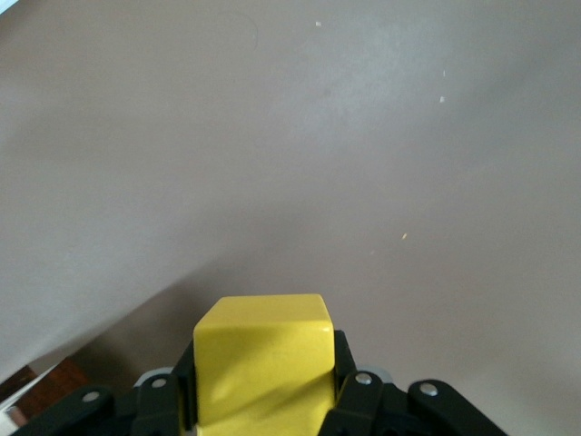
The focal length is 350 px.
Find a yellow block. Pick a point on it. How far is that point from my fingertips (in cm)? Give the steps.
Where the fingertips would meet: at (269, 347), depth ≈ 16.4 cm
Yellow block: at (265, 351), depth ≈ 12.7 cm
Ahead = object depth - fingertip depth = 12.7 - 16.4 = -3.7 cm
Right of the fingertips ≈ 0.1 cm
Down from the fingertips ≈ -1.2 cm
Straight-line distance = √(ahead² + right² + down²) = √((-3.7)² + 0.1² + (-1.2)²) = 3.9 cm
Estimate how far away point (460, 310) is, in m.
0.46
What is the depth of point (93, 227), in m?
0.44
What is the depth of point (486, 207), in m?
0.44
